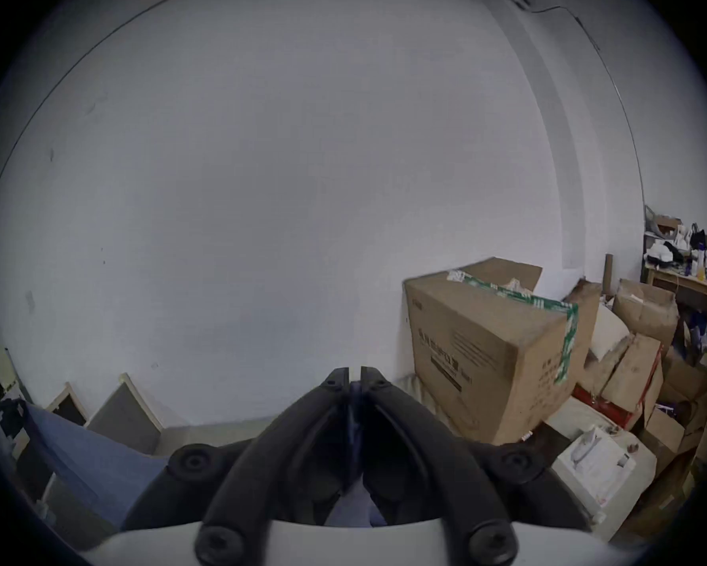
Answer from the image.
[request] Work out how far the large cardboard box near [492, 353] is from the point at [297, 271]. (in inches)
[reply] 28 in
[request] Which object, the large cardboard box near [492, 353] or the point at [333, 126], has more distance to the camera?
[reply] the point at [333, 126]
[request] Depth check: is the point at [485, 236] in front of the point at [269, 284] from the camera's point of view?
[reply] no
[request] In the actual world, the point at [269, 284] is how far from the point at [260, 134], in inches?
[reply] 23 in
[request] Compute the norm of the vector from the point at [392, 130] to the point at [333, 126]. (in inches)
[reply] 10 in
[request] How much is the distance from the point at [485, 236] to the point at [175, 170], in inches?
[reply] 56 in
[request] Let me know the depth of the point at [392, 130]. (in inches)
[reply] 31 in
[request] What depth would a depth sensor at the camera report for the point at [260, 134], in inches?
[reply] 27 in
